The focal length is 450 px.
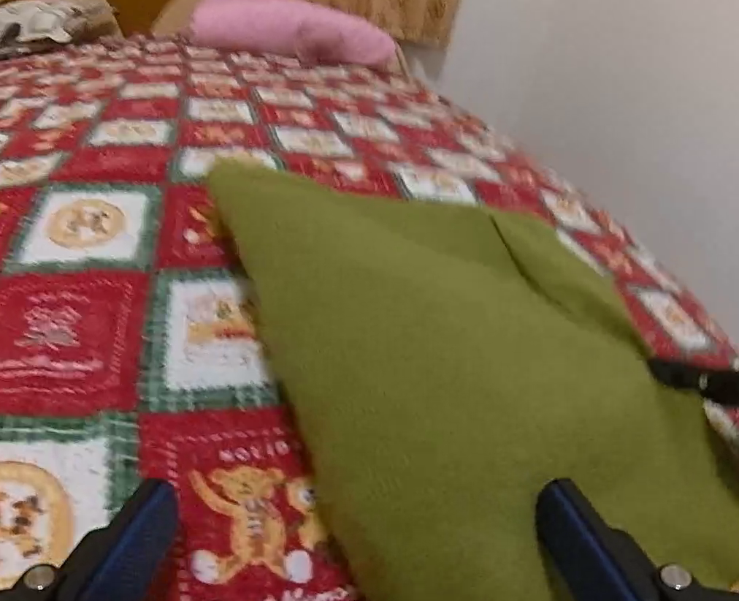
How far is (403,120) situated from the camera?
653mm

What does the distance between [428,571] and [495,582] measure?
0.018 m

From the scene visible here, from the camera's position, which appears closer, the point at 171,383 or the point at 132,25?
the point at 171,383

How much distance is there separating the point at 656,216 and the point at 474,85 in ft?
3.122

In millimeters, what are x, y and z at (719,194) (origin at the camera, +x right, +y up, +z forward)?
(1073, 367, 1035)

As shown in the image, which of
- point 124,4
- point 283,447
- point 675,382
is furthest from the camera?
point 124,4

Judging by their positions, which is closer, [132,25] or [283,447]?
[283,447]

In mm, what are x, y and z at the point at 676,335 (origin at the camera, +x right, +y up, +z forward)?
(272, -22, 326)

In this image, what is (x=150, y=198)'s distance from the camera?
26.8 centimetres

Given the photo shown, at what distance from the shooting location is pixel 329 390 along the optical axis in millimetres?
141

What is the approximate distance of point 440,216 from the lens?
26.5 centimetres

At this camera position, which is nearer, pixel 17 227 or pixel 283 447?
pixel 283 447

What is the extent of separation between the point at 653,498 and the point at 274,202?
8.35 inches

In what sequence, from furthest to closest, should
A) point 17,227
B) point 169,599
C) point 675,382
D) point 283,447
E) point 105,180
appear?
point 105,180 → point 17,227 → point 675,382 → point 283,447 → point 169,599

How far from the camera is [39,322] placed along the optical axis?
16.3 centimetres

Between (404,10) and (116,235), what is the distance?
159.3 cm

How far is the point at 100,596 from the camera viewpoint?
5.8cm

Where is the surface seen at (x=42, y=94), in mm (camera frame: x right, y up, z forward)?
(-470, 324, 476)

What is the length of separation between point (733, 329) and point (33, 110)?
65.55 inches

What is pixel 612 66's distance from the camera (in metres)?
1.355

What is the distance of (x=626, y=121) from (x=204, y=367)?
5.566 ft

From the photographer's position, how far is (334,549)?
0.125m

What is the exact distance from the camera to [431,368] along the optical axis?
5.53 inches
